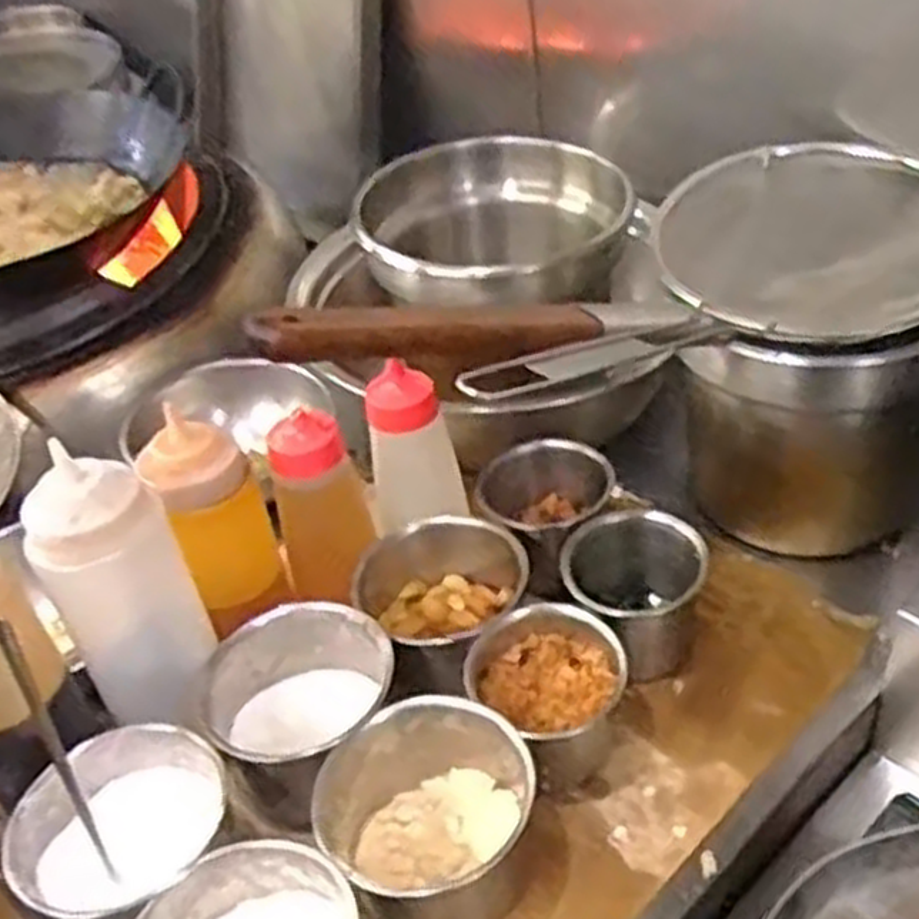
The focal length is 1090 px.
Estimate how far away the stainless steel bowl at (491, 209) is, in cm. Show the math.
Edge pixels: (348, 223), (632, 216)
Actual size ~ 24.7 cm
Size in the image = sqrt((632 - 348)**2 + (223 - 216)**2) = 284 px
Depth = focal length * actual size / size in the image = 1090 * 24.7 / 284 = 94.8 cm
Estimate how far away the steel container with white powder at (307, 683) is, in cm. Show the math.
Edge pixels: (198, 682), (391, 682)
Actual size ~ 12.6 cm
Size in the image = 391 - 198 = 193 px
Depth = focal length * actual size / size in the image = 1090 * 12.6 / 193 = 71.2 cm
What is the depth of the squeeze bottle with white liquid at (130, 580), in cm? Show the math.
Edge pixels: (47, 448), (190, 716)
Actual size ~ 18.4 cm
Size in the image = sqrt((190 - 47)**2 + (716 - 448)**2) = 304 px
Depth = focal length * actual size / size in the image = 1090 * 18.4 / 304 = 66.0 cm
